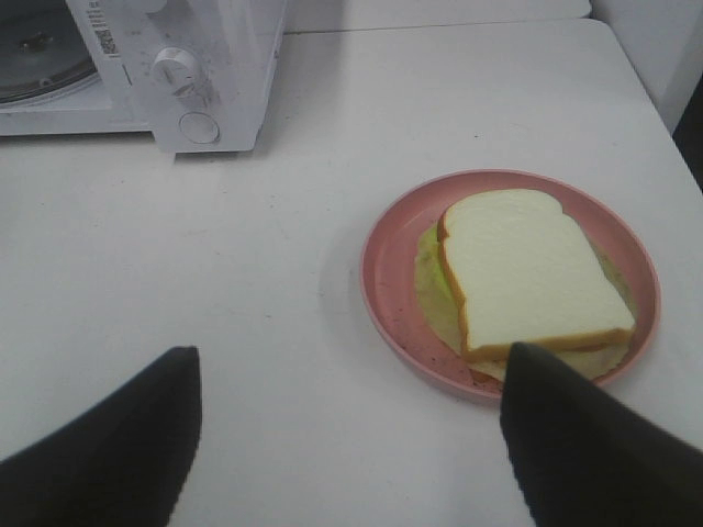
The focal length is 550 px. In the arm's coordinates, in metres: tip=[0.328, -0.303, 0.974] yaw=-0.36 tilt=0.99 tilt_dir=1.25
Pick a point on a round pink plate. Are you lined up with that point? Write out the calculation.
Round pink plate: at (386, 265)
Going straight down, the gripper lands: below the picture
Offset right in the picture ≈ 0.020 m
Offset up in the picture ≈ 0.199 m
Picture right, in the arm's axes = (cos(yaw), sin(yaw)) = (cos(-0.36), sin(-0.36)) = (0.936, -0.352)
Picture up, in the arm's axes = (-sin(yaw), cos(yaw)) = (0.352, 0.936)
Move = offset right * picture right + offset up * picture up = 0.020 * (0.936, -0.352) + 0.199 * (0.352, 0.936) = (0.089, 0.179) m
Goal = tip + move = (0.328, -0.303) + (0.089, 0.179) = (0.417, -0.124) m
Length of the move = sqrt(0.089^2 + 0.179^2) = 0.200 m
Lined up (within 0.02 m)? 0.200 >= 0.02, so no
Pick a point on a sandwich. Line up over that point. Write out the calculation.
Sandwich: at (528, 273)
Going straight down, the gripper lands: below the picture
Offset right in the picture ≈ 0.115 m
Offset up in the picture ≈ 0.155 m
Picture right, in the arm's axes = (cos(yaw), sin(yaw)) = (cos(-0.36), sin(-0.36)) = (0.936, -0.352)
Picture up, in the arm's axes = (-sin(yaw), cos(yaw)) = (0.352, 0.936)
Move = offset right * picture right + offset up * picture up = 0.115 * (0.936, -0.352) + 0.155 * (0.352, 0.936) = (0.162, 0.105) m
Goal = tip + move = (0.328, -0.303) + (0.162, 0.105) = (0.490, -0.198) m
Length of the move = sqrt(0.162^2 + 0.105^2) = 0.193 m
Lined up before the move (within 0.02 m)? 0.193 >= 0.02, so no
